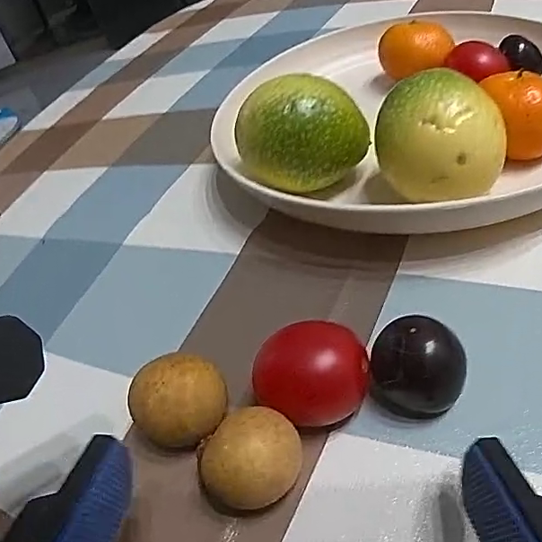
**If the small round tan-brown fruit at pixel [176, 392] were pulled directly toward the dark fruit at pixel [420, 360], would it move to the right or left in the image?**
right

**If a robot that mixes up left and right were told to grab the one on the left in this view, which of the dark fruit at pixel [420, 360] or the small round tan-brown fruit at pixel [176, 392] would it grab?**
the dark fruit

